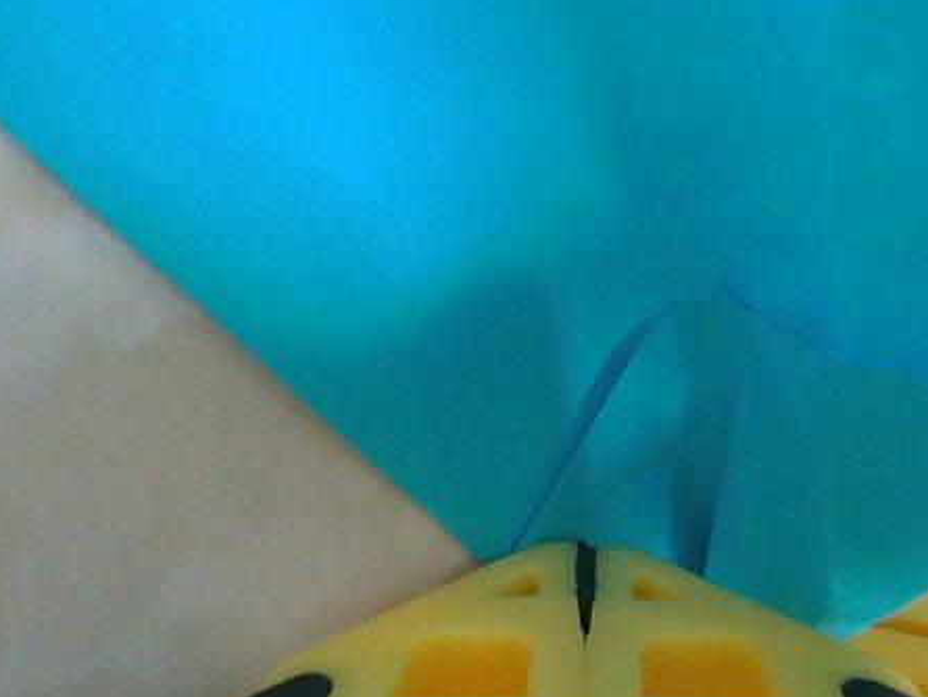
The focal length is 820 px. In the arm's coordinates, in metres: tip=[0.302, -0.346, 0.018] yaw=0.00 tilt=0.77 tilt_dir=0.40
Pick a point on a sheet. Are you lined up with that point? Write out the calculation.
Sheet: at (555, 97)
Going straight down, the gripper lands at: (568, 578)
Offset right in the image: about -0.002 m
Offset up in the image: about 0.055 m
Image right, in the arm's axes = (cos(yaw), sin(yaw)) = (cos(0.00), sin(0.00)) = (1.000, 0.000)
Image up, in the arm's axes = (-sin(yaw), cos(yaw)) = (0.000, 1.000)
Move = offset right * image right + offset up * image up = -0.002 * (1.000, 0.000) + 0.055 * (0.000, 1.000) = (-0.002, 0.055) m
Goal = tip + move = (0.302, -0.346) + (-0.002, 0.055) = (0.300, -0.291) m
Distance to move = sqrt((-0.002)^2 + 0.055^2) = 0.055 m
Lined up (within 0.02 m)? 0.055 >= 0.02, so no
